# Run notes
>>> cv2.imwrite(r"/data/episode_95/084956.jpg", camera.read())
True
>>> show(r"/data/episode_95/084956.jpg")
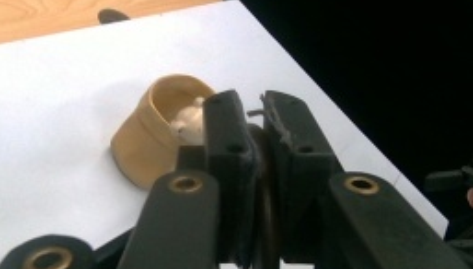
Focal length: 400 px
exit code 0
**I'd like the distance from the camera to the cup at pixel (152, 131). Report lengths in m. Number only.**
0.316

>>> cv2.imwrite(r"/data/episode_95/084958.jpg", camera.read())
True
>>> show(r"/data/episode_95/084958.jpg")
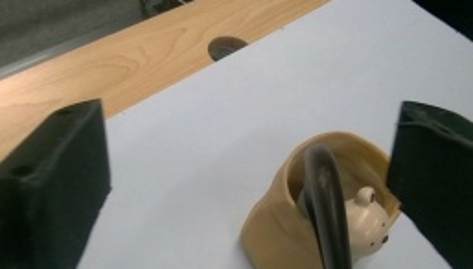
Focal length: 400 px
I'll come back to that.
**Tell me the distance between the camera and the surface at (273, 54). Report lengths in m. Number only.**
0.397

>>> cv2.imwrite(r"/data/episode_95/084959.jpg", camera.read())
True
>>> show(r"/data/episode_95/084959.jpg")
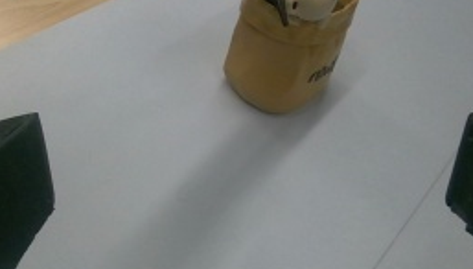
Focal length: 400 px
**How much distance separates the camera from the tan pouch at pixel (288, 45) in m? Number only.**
0.248

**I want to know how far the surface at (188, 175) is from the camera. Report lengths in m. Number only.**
0.249

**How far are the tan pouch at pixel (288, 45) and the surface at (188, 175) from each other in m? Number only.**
0.101

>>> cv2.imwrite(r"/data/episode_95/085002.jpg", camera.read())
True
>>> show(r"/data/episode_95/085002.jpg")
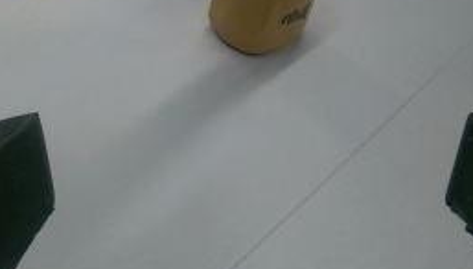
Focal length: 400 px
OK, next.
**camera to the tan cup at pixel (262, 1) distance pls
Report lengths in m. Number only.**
0.293

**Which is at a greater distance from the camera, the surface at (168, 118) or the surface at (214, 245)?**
surface at (168, 118)

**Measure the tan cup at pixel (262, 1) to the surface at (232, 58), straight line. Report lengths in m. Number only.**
0.050

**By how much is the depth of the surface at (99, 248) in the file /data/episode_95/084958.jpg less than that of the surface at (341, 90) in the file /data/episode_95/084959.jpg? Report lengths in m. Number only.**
0.072

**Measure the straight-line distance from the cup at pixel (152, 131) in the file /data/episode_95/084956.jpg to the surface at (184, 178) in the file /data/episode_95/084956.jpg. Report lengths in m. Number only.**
0.239

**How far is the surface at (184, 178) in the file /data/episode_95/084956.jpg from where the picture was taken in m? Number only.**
0.083

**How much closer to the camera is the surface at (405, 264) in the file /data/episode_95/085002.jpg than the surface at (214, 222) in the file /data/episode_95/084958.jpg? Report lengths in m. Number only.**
0.047

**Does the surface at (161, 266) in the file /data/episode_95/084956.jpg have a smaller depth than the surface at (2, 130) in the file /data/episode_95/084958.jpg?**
Yes.

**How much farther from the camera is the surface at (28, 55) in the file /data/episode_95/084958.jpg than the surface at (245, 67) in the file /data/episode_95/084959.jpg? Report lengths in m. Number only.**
0.883

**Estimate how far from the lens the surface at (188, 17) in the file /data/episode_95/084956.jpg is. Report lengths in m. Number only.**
0.568

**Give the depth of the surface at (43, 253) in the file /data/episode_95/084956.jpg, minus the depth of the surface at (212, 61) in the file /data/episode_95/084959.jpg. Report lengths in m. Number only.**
-0.260

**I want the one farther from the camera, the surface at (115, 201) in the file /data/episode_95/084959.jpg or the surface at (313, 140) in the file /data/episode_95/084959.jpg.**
surface at (313, 140) in the file /data/episode_95/084959.jpg

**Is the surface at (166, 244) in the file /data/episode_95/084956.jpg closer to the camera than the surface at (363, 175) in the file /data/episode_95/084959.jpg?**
Yes.

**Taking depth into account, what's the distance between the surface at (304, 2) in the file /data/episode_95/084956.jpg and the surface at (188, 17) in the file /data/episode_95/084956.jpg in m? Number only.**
0.717

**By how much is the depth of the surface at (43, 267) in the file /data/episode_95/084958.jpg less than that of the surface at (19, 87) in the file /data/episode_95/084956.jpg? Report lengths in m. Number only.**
0.274

